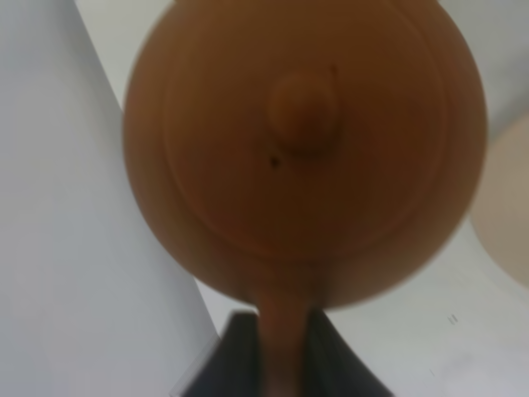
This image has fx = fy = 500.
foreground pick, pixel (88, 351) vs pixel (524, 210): pixel (524, 210)
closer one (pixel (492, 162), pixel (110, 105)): pixel (492, 162)
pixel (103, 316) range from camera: 33.7 centimetres
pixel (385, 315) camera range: 26.5 centimetres
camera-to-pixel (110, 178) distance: 31.1 centimetres
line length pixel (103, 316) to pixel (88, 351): 2.7 centimetres
